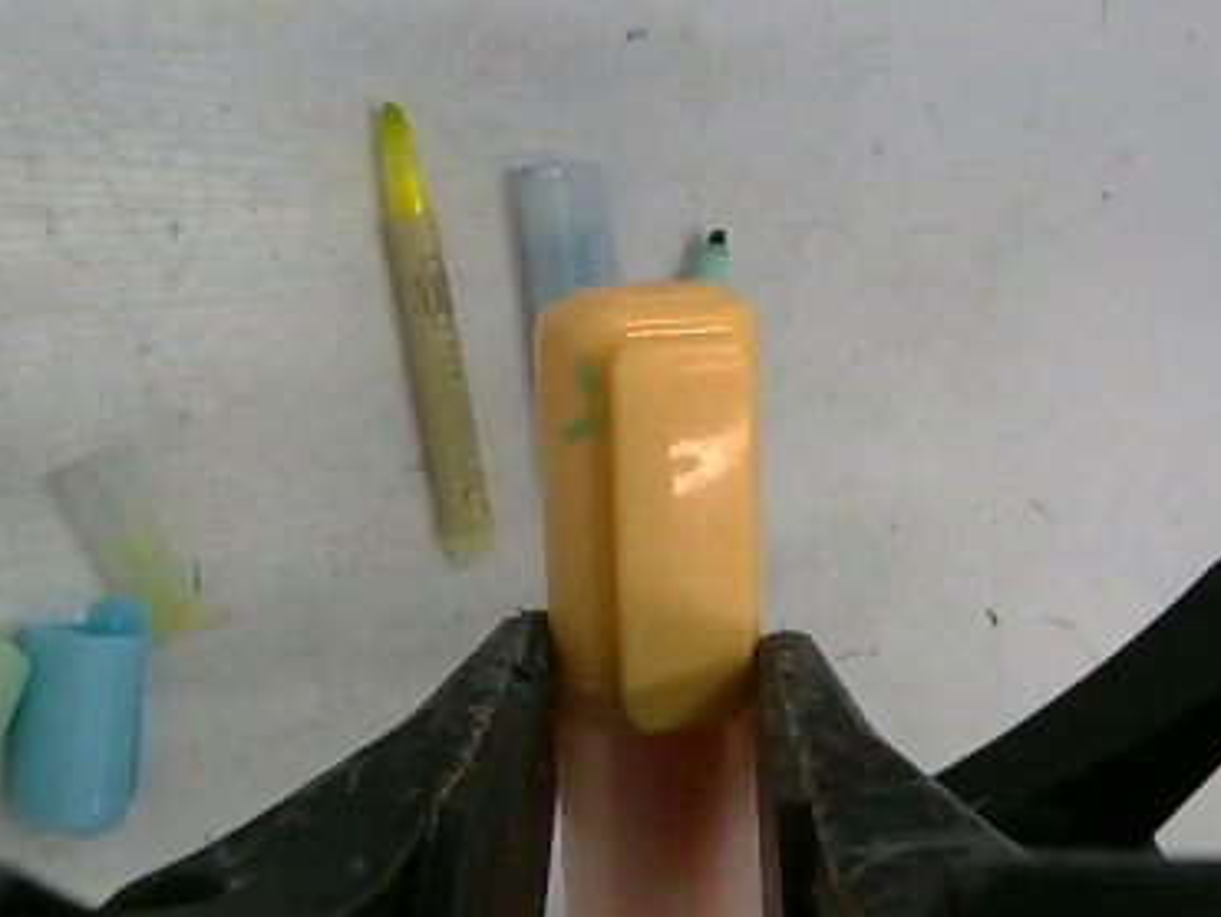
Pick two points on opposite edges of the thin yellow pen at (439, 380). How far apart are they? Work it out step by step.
Actual size ≈ 10.6 cm
Endpoints: (386, 107), (474, 557)
Size in the image = √((474 - 386)² + (557 - 107)²) = 459 px
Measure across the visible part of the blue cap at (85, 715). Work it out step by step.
Actual size ≈ 2.2 cm
Endpoints: (17, 709), (141, 721)
Size in the image = √((141 - 17)² + (721 - 709)²) = 125 px
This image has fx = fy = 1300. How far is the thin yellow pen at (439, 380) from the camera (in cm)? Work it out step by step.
Depth = focal length · actual size / size in the image = 1300 · 10.6 / 459 = 30.0 cm
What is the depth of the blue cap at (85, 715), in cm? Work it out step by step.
Depth = focal length · actual size / size in the image = 1300 · 2.2 / 125 = 22.9 cm
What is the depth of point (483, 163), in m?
0.315
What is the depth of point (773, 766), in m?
0.104
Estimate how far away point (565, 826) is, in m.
0.145
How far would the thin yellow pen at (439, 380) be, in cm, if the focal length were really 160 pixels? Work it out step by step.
Depth = focal length · actual size / size in the image = 160 · 10.6 / 459 = 3.7 cm
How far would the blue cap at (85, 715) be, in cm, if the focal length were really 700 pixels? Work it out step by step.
Depth = focal length · actual size / size in the image = 700 · 2.2 / 125 = 12.3 cm
